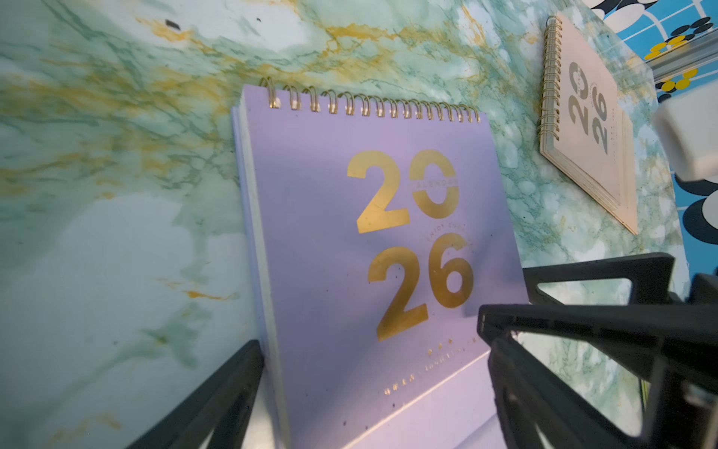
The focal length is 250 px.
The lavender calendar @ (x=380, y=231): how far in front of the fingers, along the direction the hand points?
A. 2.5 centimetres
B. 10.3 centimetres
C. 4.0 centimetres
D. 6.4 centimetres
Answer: C
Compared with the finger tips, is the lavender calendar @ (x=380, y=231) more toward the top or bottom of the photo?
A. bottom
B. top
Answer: B
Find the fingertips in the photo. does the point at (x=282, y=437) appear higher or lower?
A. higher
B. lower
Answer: B
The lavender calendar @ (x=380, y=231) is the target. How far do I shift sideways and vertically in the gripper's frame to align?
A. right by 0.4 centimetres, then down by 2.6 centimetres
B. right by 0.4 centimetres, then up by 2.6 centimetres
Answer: B
